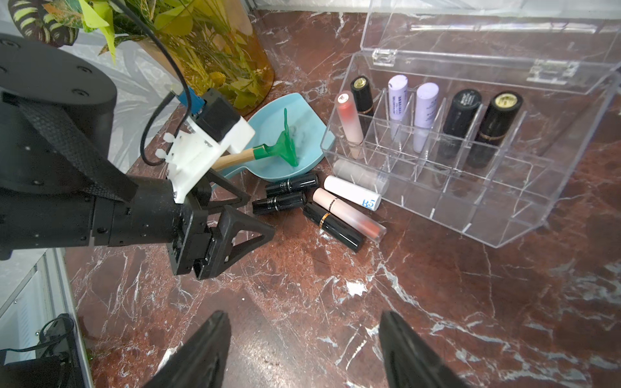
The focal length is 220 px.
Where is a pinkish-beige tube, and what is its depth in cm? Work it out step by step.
Location: (354, 219)
Opposite edges: (314, 191), (383, 236)
Size in the image = √((383 − 314)² + (236 − 191)²) = 82 px
Actual size ≈ 9.2 cm
Depth = focal length × actual size / size in the image = 220 × 9.2 / 82 = 24.7 cm
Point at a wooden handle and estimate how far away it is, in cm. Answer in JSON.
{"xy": [249, 155], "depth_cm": 31.9}
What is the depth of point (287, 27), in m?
0.465
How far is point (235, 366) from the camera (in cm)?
25.1
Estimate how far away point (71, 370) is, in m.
0.338
